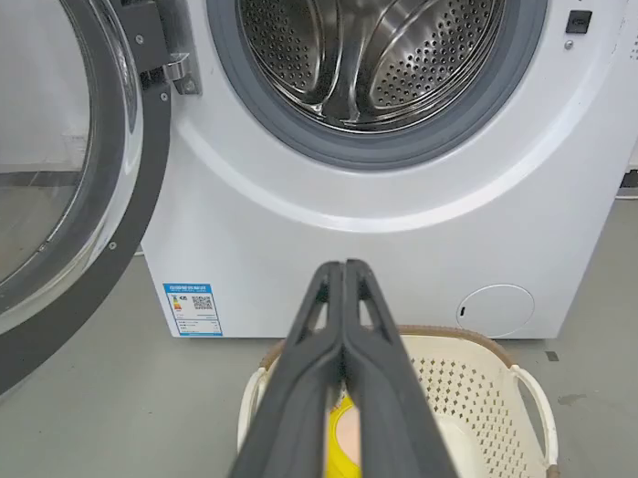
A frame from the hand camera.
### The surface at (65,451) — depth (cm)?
~60.1 centimetres

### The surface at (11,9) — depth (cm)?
~32.1 centimetres

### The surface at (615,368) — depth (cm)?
~64.5 centimetres

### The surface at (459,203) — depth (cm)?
~54.4 centimetres

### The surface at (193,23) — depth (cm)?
~45.9 centimetres

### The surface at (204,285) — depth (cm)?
~63.9 centimetres

